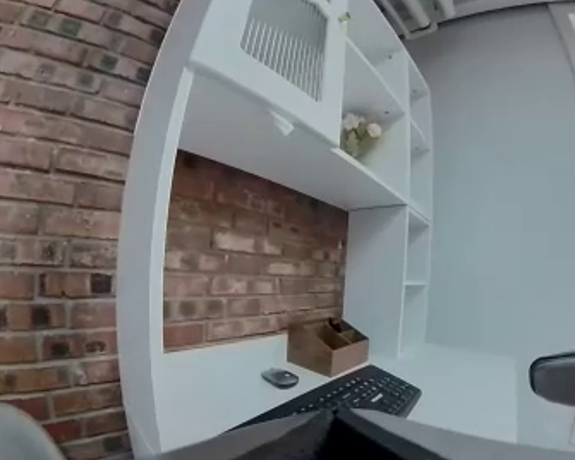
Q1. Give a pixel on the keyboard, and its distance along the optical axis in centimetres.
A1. 351,393, 39.5 cm

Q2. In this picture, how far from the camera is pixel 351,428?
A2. Approximately 7.7 cm.

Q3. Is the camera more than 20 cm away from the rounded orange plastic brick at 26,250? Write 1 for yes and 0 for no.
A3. I can't find the rounded orange plastic brick in this picture.

